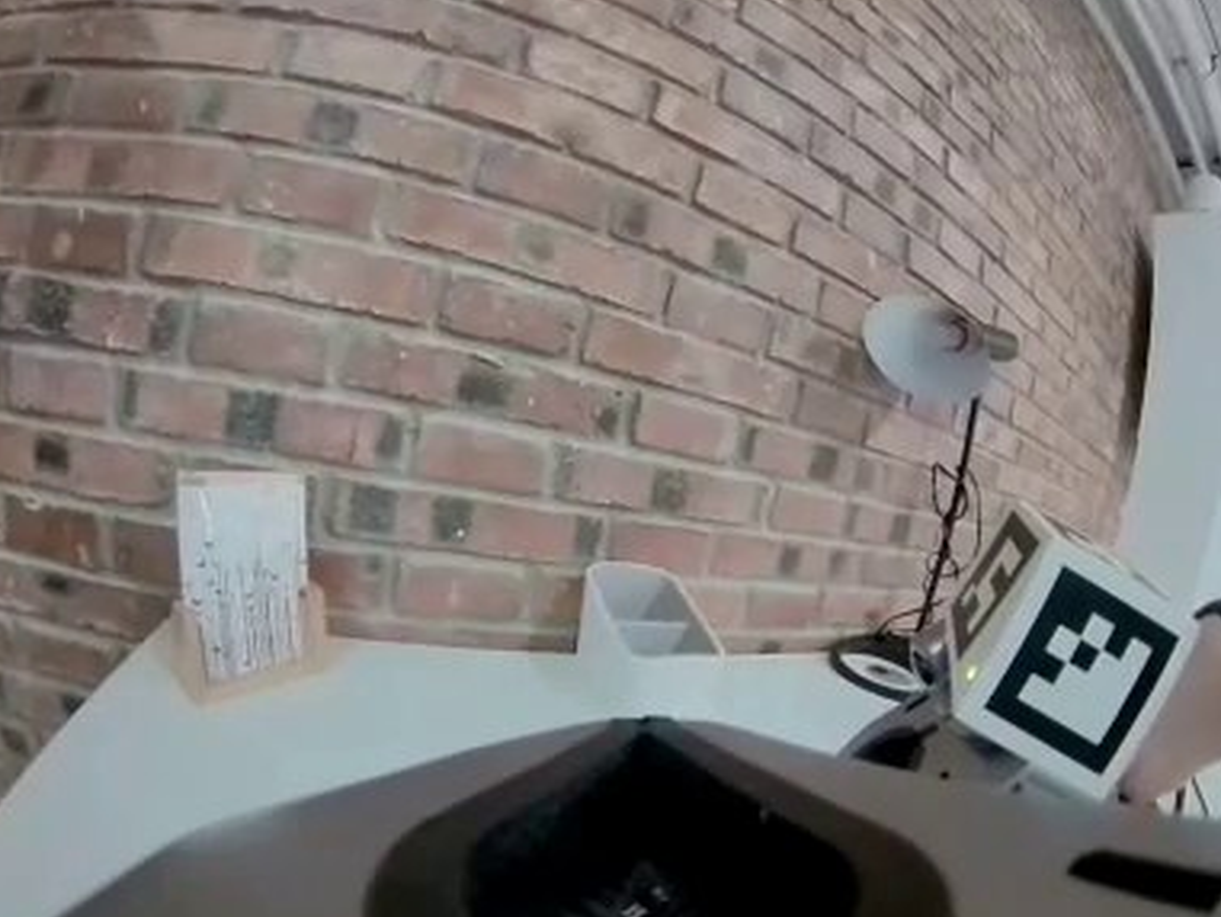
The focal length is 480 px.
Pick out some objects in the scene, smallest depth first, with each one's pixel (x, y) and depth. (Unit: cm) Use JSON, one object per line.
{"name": "white paper card", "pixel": [241, 533], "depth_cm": 26.5}
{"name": "white desk organizer", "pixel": [632, 617], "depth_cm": 45.6}
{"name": "desk lamp", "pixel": [930, 351], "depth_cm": 48.8}

